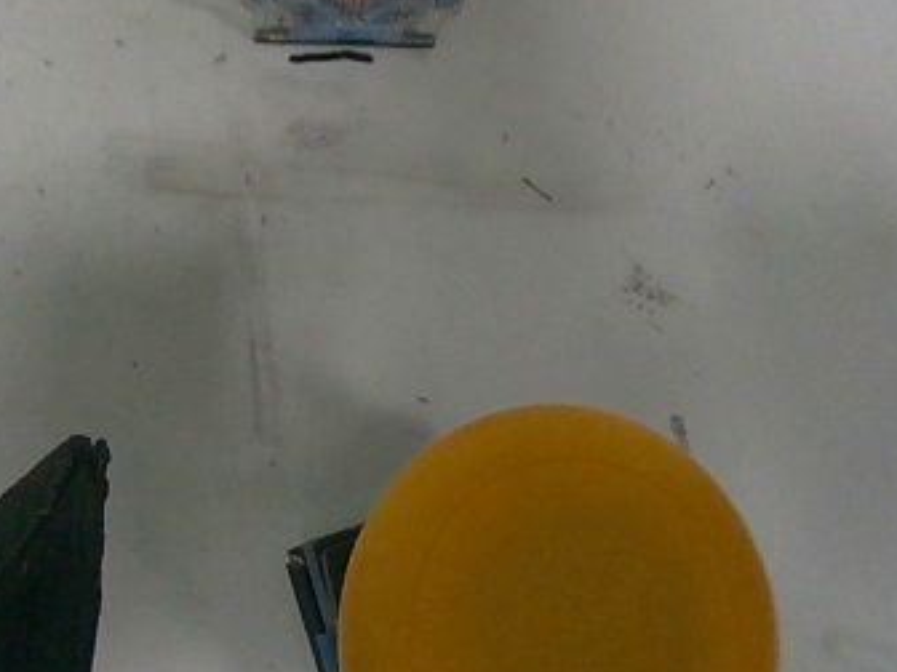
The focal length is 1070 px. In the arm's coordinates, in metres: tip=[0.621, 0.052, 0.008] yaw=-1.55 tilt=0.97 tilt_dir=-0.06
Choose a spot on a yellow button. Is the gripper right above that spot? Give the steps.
Yellow button: pixel (564, 620)
Where the gripper would land: (496, 440)
Error right in the image ≈ 0.004 m
Error up in the image ≈ -0.017 m
Image right, in the arm's axes = (cos(yaw), sin(yaw)) = (cos(-1.55), sin(-1.55)) = (0.021, -1.000)
Image up, in the arm's axes = (-sin(yaw), cos(yaw)) = (1.000, 0.021)
Move = error right * image right + error up * image up = 0.004 * (0.021, -1.000) + (-0.017) * (1.000, 0.021) = (-0.017, -0.004) m
Goal = tip + move = (0.621, 0.052) + (-0.017, -0.004) = (0.604, 0.048) m
Length of the move = sqrt((-0.017)^2 + (-0.004)^2) = 0.017 m
Lined up (within 0.02 m)? 0.017 < 0.02, so yes
